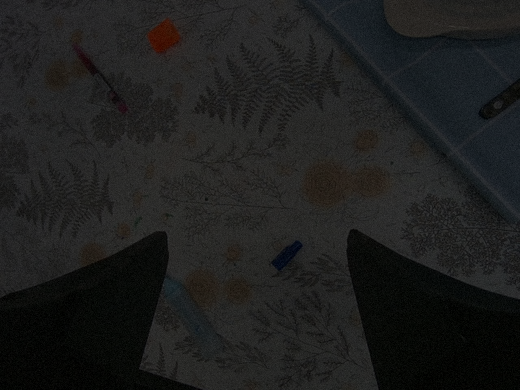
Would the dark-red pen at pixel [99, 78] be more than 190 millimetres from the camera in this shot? yep
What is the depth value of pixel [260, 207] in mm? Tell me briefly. Close to 326 millimetres.
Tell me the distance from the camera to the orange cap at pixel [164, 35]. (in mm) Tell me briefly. Approximately 347 millimetres.
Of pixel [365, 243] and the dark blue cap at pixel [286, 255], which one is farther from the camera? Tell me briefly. I'd go with the dark blue cap at pixel [286, 255].
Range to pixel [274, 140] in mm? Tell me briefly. I'd say 323 millimetres.
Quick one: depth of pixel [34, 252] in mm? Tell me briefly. It's roughly 409 millimetres from the lens.
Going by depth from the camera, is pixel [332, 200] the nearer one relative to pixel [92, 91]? yep
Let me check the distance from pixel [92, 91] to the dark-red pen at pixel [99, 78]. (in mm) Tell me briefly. Somewhere around 23 millimetres.
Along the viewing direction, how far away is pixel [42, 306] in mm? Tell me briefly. The depth is 66 millimetres.
